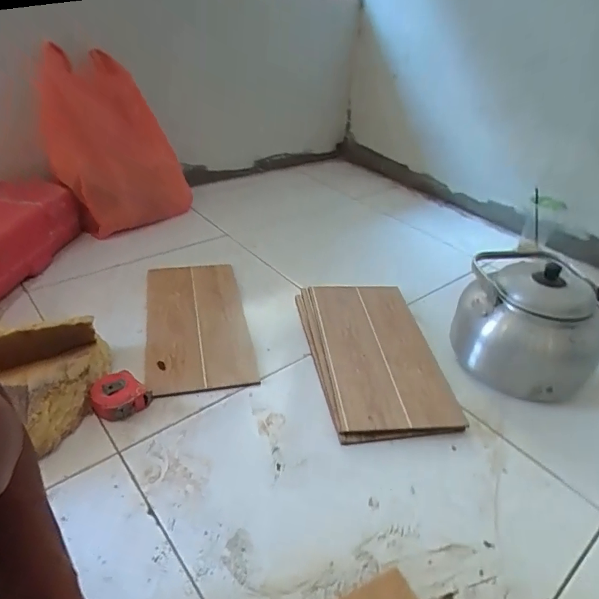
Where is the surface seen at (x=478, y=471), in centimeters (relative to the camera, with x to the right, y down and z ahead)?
(26.8, 25.7, 67.5)

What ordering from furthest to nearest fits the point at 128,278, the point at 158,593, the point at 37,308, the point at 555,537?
the point at 128,278 → the point at 37,308 → the point at 555,537 → the point at 158,593

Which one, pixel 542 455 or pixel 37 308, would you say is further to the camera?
pixel 37 308

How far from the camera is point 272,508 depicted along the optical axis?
0.608 m

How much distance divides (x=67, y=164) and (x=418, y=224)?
1.034m

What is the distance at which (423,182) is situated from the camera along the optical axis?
1.564 meters

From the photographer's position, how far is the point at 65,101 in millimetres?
1121

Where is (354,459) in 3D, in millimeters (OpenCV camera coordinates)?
(83, 239, 674)

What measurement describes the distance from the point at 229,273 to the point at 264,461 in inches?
19.22

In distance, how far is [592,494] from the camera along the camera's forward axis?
690 millimetres

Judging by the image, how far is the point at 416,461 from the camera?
0.677 metres

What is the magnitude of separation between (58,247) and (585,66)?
1.166m

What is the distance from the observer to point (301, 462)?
66.7 centimetres

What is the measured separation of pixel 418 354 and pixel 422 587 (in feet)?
1.233

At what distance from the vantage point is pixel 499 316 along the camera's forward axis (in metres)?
0.796

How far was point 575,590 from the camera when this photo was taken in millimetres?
552

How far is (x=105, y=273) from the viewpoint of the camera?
1039mm

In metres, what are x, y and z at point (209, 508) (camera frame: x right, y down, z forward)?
(-0.119, 0.276, 0.598)

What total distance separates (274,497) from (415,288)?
1098 mm

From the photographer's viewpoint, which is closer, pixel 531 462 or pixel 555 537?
pixel 555 537

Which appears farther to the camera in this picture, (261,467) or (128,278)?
(128,278)

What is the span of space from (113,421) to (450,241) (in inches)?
44.52

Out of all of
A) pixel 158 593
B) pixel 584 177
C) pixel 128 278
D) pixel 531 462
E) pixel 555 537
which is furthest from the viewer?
pixel 584 177
